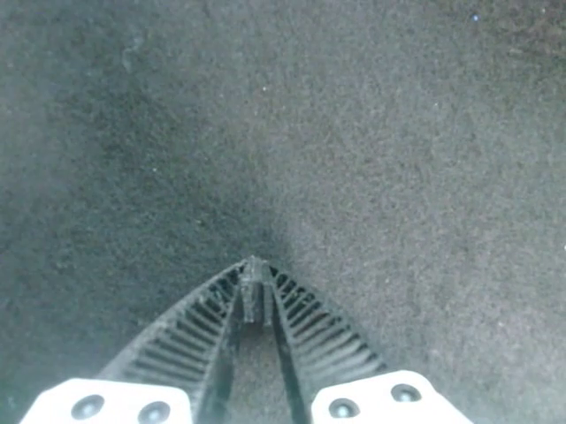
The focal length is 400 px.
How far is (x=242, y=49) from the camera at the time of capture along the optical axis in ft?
0.457

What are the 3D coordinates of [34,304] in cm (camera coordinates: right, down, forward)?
(-8.5, 3.0, 13.1)

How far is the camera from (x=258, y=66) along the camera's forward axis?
14.0 centimetres

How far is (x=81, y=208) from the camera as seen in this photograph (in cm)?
13.3

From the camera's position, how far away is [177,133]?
0.447 ft

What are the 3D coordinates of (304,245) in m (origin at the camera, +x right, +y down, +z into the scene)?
(0.003, 0.011, 0.138)

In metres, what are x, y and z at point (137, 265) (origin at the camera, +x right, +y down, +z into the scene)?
(-0.053, 0.018, 0.133)

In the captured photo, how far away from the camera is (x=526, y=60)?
0.479 ft

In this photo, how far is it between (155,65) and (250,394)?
117mm

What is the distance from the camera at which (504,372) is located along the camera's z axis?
5.55 inches

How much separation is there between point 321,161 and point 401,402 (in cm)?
8.3

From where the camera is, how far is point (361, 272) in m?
0.139

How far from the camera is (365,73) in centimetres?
14.2

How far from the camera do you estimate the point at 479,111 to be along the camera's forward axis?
0.144 meters

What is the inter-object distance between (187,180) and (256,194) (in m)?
0.024

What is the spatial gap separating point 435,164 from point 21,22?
0.151 meters

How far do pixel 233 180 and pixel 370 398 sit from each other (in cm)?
8.4

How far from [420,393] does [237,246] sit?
0.249ft
